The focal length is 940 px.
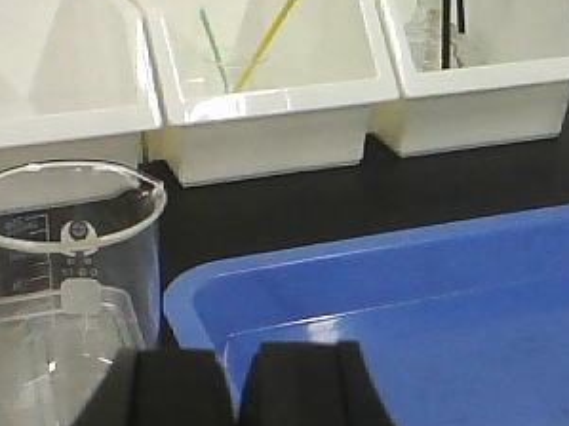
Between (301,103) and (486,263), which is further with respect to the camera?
(301,103)

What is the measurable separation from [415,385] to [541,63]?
30.8cm

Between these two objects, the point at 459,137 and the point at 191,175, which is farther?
the point at 459,137

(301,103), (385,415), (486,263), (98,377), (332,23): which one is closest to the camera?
(385,415)

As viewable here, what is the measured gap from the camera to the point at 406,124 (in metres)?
0.641

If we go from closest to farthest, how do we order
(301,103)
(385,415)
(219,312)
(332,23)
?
1. (385,415)
2. (219,312)
3. (301,103)
4. (332,23)

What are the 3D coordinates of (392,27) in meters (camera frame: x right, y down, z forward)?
(0.071, -0.122, 0.618)

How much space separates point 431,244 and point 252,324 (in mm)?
101

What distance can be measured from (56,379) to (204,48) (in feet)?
1.514

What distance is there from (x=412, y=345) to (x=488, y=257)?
0.073 metres

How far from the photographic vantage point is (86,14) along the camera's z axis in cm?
65.2

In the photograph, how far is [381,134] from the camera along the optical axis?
667 millimetres

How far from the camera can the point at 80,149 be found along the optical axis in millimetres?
550

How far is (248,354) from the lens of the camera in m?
0.433

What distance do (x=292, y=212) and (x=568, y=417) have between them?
224 mm

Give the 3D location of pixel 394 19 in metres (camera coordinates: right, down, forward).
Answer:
(0.073, -0.127, 0.619)

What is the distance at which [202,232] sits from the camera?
1.801 ft

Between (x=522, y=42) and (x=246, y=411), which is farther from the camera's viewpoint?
(x=522, y=42)

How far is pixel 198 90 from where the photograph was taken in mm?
756

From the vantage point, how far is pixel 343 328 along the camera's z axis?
0.456 meters

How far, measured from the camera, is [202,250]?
1.738ft

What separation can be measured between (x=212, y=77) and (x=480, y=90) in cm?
24.2

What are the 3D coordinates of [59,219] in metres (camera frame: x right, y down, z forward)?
(-0.092, 0.003, 0.378)
